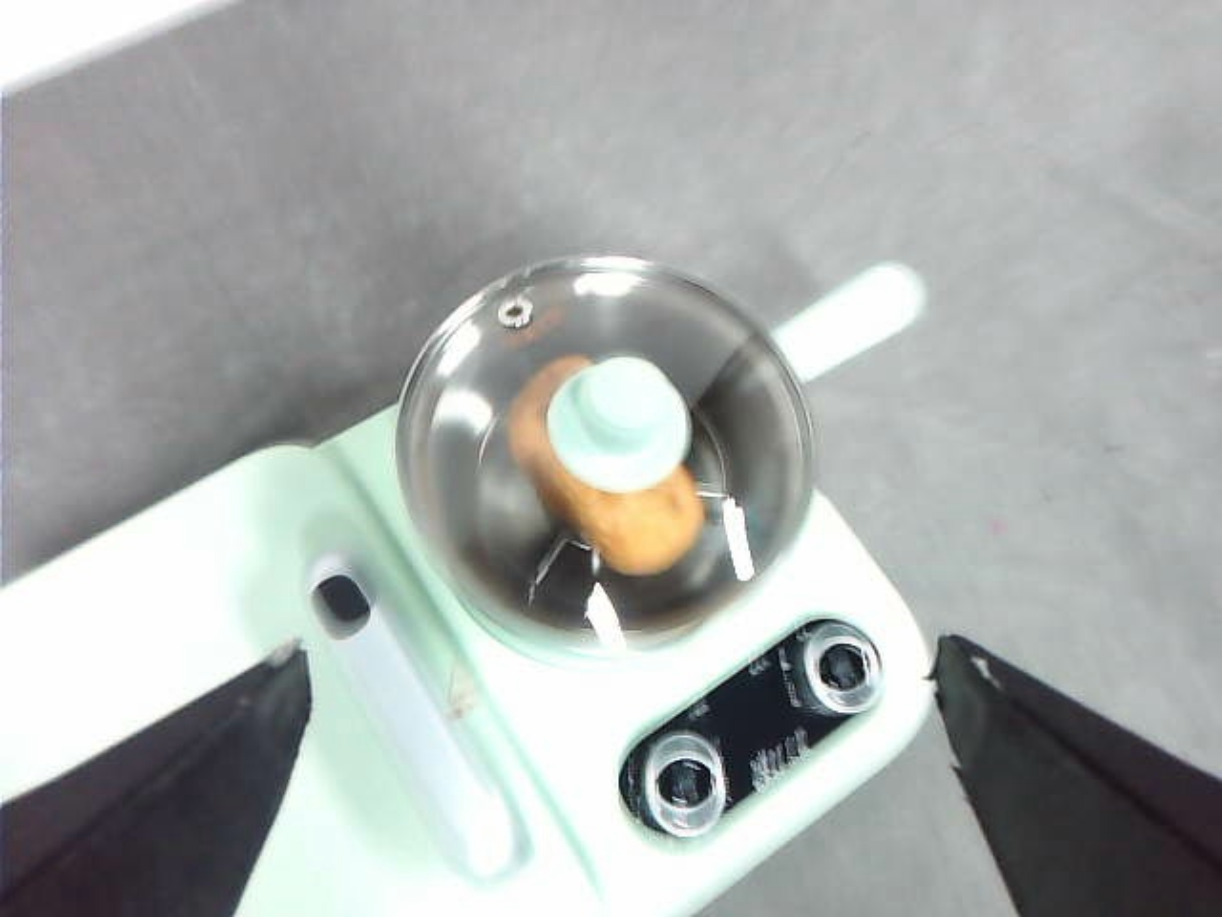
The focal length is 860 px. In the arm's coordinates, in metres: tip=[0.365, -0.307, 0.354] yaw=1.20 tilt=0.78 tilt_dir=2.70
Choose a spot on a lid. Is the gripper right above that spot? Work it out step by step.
Lid: pixel (604, 447)
Where the gripper would land: (586, 784)
Offset right in the picture ≈ 0.002 m
Offset up in the picture ≈ 0.098 m
Picture right, in the arm's axes = (cos(yaw), sin(yaw)) = (cos(1.20), sin(1.20)) = (0.362, 0.932)
Picture up, in the arm's axes = (-sin(yaw), cos(yaw)) = (-0.932, 0.362)
Move = offset right * picture right + offset up * picture up = 0.002 * (0.362, 0.932) + 0.098 * (-0.932, 0.362) = (-0.091, 0.037) m
Target = tip + move = (0.365, -0.307) + (-0.091, 0.037) = (0.274, -0.270) m
Length of the move = sqrt((-0.091)^2 + 0.037^2) = 0.098 m
Lined up (within 0.02 m)? 0.098 >= 0.02, so no
